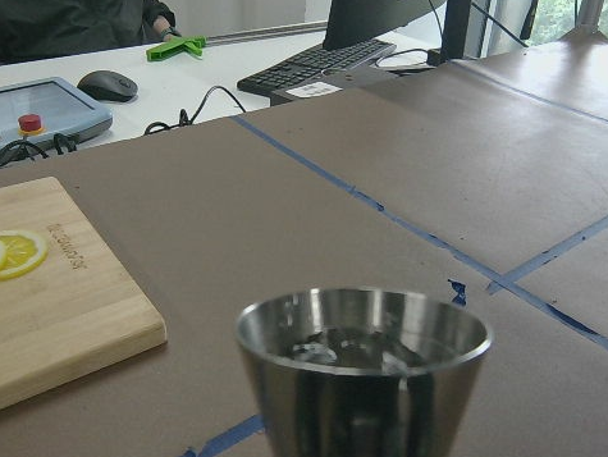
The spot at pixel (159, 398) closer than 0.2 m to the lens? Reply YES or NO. NO.
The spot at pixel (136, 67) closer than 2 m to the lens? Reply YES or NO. YES.
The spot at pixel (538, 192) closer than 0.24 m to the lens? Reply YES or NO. NO.
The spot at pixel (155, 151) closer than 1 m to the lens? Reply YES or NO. YES.
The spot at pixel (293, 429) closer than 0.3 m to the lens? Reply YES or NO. YES.
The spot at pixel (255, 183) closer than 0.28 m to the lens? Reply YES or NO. NO.
